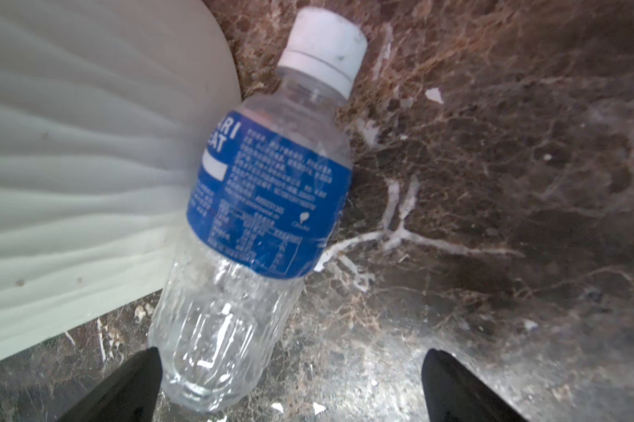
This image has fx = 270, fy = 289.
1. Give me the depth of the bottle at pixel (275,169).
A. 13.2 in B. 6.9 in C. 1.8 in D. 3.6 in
D. 3.6 in
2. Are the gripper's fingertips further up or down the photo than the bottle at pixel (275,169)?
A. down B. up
A. down
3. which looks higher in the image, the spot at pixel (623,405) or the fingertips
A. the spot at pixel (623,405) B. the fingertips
B. the fingertips
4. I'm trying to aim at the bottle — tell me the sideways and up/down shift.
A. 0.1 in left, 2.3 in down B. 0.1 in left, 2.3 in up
B. 0.1 in left, 2.3 in up
